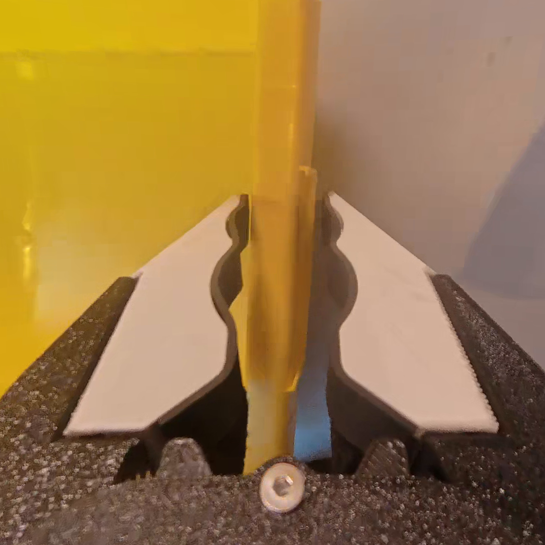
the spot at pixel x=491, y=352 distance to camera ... 76 millimeters
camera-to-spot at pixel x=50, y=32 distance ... 165 millimeters
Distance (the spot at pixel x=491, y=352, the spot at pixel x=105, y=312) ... 80 millimeters
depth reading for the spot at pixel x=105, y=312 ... 88 millimeters
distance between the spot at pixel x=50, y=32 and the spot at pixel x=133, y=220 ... 86 millimeters
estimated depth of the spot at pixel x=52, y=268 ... 208 millimeters
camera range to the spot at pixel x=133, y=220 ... 191 millimeters
